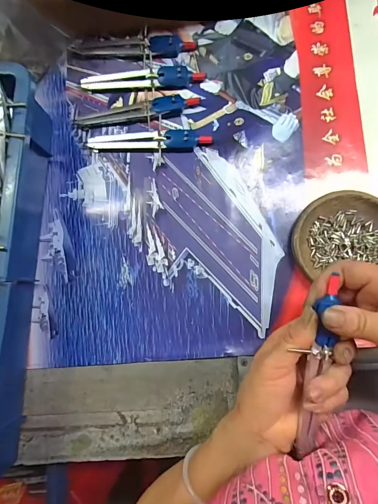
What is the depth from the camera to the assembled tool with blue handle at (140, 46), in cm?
37.6
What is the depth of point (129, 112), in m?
0.362
